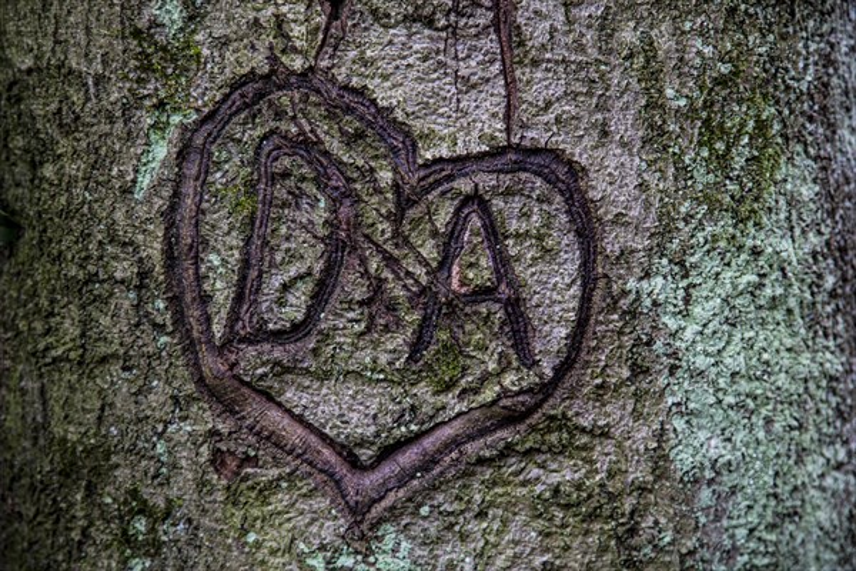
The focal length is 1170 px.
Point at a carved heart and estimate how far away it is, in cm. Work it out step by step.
Position in the image: (407, 193)
Edges: (193, 133), (514, 433)
Size in the image = √((514 − 193)² + (433 − 133)²) = 439 px
True size ≈ 19.5 cm
Distance from the camera = focal length × true size / size in the image = 1170 × 19.5 / 439 = 52.0 cm
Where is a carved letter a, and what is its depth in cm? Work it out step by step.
Position in the image: (478, 296)
Edges: (468, 197), (524, 366)
Size in the image = √((524 − 468)² + (366 − 197)²) = 178 px
True size ≈ 7.9 cm
Distance from the camera = focal length × true size / size in the image = 1170 × 7.9 / 178 = 51.9 cm
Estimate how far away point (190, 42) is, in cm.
51.7
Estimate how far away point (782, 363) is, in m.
0.546
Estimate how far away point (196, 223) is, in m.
0.521
